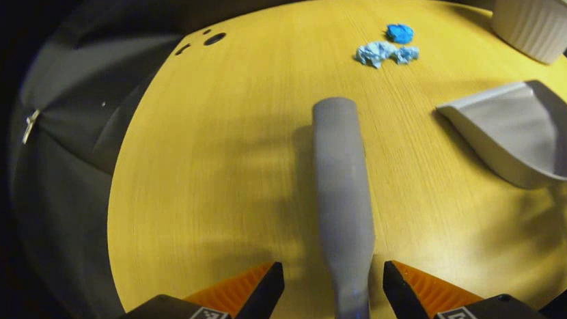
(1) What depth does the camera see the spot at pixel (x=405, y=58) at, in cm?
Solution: 22.6
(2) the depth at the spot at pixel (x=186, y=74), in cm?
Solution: 36.1
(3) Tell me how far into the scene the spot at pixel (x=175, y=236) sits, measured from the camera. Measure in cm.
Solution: 21.1
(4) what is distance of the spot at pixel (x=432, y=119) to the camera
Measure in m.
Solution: 0.188
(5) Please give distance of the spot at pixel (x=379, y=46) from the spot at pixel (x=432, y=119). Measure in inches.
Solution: 5.3
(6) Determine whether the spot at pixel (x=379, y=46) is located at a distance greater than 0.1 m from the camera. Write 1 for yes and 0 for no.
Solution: 1
